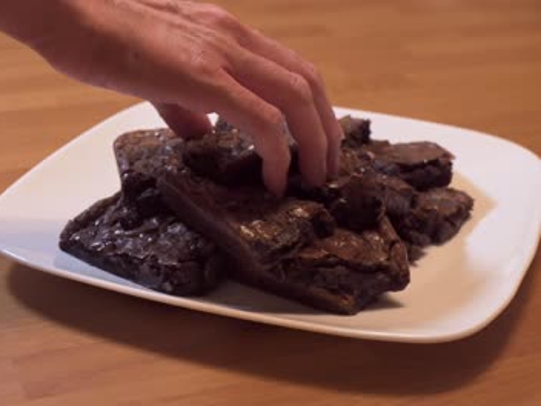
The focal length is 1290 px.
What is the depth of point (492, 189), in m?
0.606
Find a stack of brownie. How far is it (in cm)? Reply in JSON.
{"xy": [263, 231], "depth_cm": 51.2}
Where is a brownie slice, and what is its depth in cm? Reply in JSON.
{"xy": [291, 245], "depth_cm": 51.2}
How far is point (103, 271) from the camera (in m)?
0.538
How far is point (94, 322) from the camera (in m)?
0.527
